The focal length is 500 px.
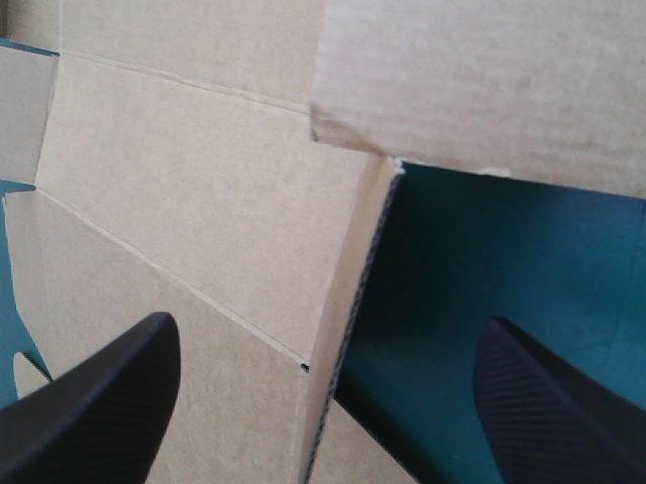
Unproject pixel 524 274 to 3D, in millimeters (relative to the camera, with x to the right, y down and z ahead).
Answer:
(65, 18, 161)

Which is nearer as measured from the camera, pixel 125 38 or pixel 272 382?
pixel 272 382

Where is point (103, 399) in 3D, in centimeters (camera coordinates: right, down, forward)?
(-3.6, 3.0, 8.4)

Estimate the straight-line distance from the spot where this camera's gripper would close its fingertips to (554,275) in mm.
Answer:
79

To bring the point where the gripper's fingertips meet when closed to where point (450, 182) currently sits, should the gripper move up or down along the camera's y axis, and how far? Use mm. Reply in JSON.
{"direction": "up", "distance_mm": 45}

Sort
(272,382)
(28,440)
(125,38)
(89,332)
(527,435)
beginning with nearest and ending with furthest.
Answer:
(28,440), (527,435), (272,382), (125,38), (89,332)

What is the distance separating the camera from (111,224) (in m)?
0.319

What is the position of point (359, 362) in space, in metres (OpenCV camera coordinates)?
(0.016, 0.060, 0.208)

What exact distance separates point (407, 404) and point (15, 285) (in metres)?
0.397

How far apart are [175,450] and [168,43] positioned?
0.234 m

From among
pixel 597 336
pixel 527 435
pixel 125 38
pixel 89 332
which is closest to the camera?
pixel 527 435

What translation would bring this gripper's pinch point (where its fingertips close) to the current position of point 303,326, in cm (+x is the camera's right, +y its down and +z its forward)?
(-0.9, 1.5, 9.5)

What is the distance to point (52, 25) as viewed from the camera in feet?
1.169

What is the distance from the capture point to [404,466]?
0.619ft

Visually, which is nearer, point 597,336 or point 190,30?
point 597,336

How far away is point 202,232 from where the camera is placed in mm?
259

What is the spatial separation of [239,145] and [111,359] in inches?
6.17

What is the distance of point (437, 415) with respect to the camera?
0.186 metres

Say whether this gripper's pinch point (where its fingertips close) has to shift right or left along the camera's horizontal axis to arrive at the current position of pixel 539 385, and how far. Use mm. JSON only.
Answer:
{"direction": "right", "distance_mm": 38}

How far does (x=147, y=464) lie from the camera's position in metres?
0.105

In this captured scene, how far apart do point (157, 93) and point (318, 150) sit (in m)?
0.122

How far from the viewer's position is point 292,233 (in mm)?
220

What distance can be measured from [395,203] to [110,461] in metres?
0.130

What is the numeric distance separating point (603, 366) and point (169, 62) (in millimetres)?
242

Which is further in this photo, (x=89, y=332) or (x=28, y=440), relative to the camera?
(x=89, y=332)

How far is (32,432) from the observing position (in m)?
0.070

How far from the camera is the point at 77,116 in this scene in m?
0.342
